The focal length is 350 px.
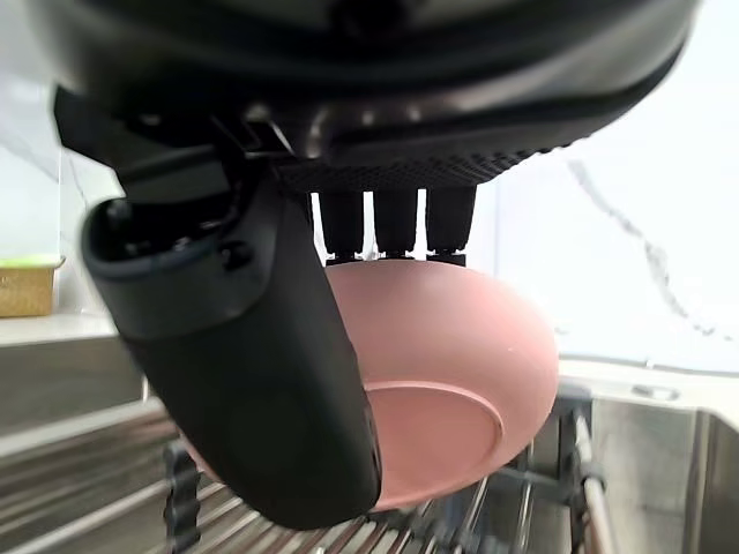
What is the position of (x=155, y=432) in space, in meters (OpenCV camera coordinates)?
(-0.150, 0.101, 0.241)

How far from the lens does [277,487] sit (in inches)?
2.69

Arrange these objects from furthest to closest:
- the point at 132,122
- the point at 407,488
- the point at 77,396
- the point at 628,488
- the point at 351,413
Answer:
1. the point at 77,396
2. the point at 628,488
3. the point at 407,488
4. the point at 351,413
5. the point at 132,122

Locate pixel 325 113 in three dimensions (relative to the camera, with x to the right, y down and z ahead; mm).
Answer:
(-7, -23, 48)

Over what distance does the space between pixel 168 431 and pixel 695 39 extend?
1.945ft

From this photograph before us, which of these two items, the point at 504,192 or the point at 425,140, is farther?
the point at 504,192

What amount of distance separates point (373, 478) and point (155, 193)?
0.228 feet

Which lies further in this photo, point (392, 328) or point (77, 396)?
point (77, 396)

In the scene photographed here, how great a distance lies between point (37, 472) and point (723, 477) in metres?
0.354

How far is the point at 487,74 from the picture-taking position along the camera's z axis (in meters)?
0.044

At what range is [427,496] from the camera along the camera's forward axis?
13.0 cm

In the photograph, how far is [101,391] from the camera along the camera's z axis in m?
0.547

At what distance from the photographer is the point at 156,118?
0.153 ft

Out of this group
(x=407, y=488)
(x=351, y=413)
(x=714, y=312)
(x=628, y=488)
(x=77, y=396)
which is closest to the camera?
(x=351, y=413)

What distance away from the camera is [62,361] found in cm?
50.9

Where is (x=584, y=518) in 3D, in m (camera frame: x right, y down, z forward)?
(0.101, 0.112, 0.167)

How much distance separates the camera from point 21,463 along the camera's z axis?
176mm

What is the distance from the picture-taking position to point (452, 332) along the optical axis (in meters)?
0.094

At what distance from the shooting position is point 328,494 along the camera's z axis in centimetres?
7.2

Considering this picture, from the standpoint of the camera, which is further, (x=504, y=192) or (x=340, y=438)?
(x=504, y=192)

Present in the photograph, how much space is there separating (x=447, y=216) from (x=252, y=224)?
0.279ft

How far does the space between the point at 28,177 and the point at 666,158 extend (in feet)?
3.758

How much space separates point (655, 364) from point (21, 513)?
49.8 cm
